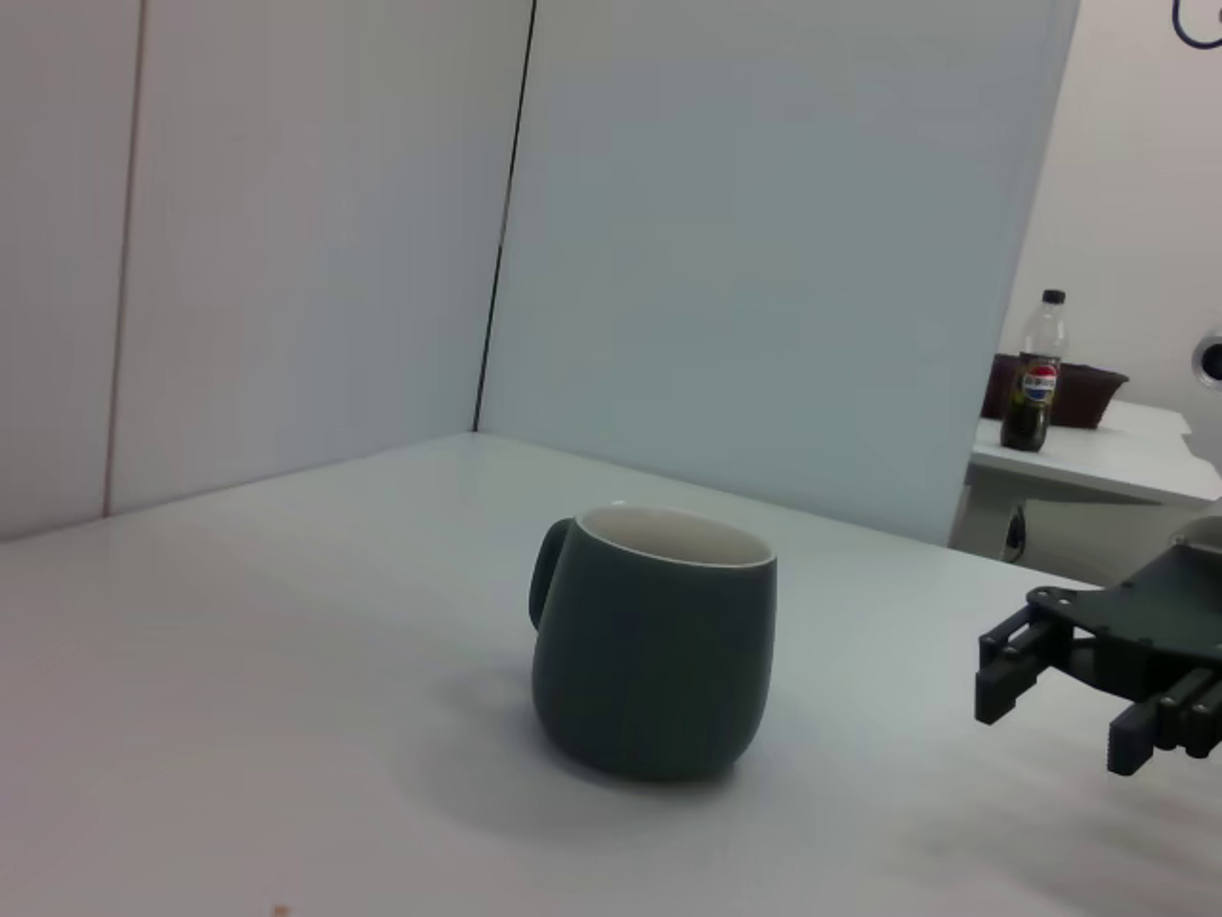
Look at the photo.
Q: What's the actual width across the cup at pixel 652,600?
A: It measures about 9.1 cm.
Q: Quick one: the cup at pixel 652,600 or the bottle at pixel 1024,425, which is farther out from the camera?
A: The bottle sits farther back.
